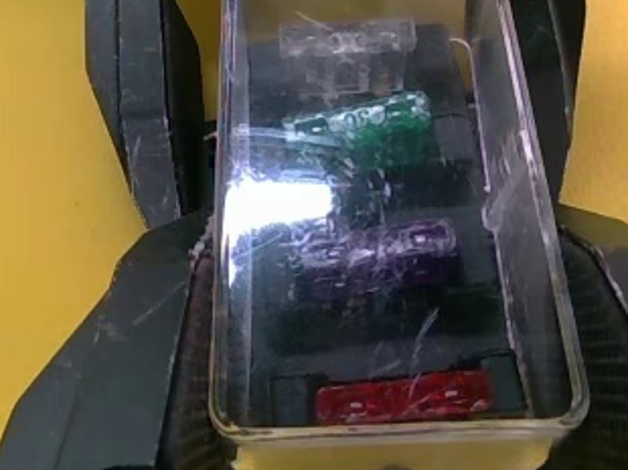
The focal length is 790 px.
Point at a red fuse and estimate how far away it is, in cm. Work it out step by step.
Location: (444, 396)
Edges: (316, 408), (489, 392)
Size in pixels = sqrt((489 - 316)^2 + (408 - 392)^2) = 174 px
Real size: about 1.7 cm
Depth = focal length * real size / size in pixels = 790 * 1.7 / 174 = 7.7 cm
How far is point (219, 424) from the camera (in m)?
0.073
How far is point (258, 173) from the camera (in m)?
0.095
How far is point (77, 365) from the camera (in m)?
0.068
